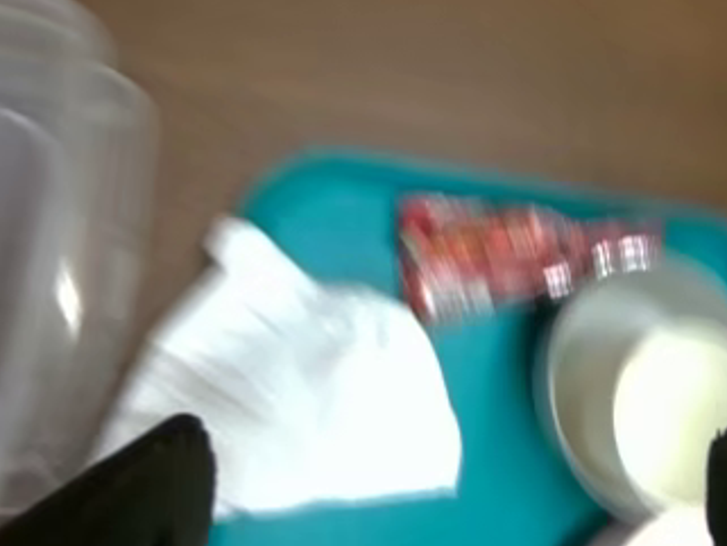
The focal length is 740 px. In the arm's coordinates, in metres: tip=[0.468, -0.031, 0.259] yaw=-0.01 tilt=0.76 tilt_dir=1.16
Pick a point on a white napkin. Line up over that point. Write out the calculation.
White napkin: pixel (293, 359)
Spot straight below the gripper: (267, 388)
Offset right in the picture: about 0.010 m
Offset up in the picture: about 0.013 m
Picture right, in the arm's axes = (cos(yaw), sin(yaw)) = (cos(-0.01), sin(-0.01)) = (1.000, -0.010)
Picture up, in the arm's axes = (-sin(yaw), cos(yaw)) = (0.010, 1.000)
Move = offset right * picture right + offset up * picture up = 0.010 * (1.000, -0.010) + 0.013 * (0.010, 1.000) = (0.010, 0.013) m
New position = tip + move = (0.468, -0.031) + (0.010, 0.013) = (0.478, -0.018) m
Length of the move = sqrt(0.010^2 + 0.013^2) = 0.016 m
Lined up already (within 0.02 m)? 0.016 < 0.02, so yes
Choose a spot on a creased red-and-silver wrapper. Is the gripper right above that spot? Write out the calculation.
Creased red-and-silver wrapper: pixel (490, 254)
Spot straight below the gripper: (267, 388)
Offset right in the picture: about 0.106 m
Offset up in the picture: about 0.066 m
Picture right, in the arm's axes = (cos(yaw), sin(yaw)) = (cos(-0.01), sin(-0.01)) = (1.000, -0.010)
Picture up, in the arm's axes = (-sin(yaw), cos(yaw)) = (0.010, 1.000)
Move = offset right * picture right + offset up * picture up = 0.106 * (1.000, -0.010) + 0.066 * (0.010, 1.000) = (0.107, 0.065) m
New position = tip + move = (0.468, -0.031) + (0.107, 0.065) = (0.575, 0.034) m
Length of the move = sqrt(0.107^2 + 0.065^2) = 0.125 m
Lined up (within 0.02 m)? 0.125 >= 0.02, so no
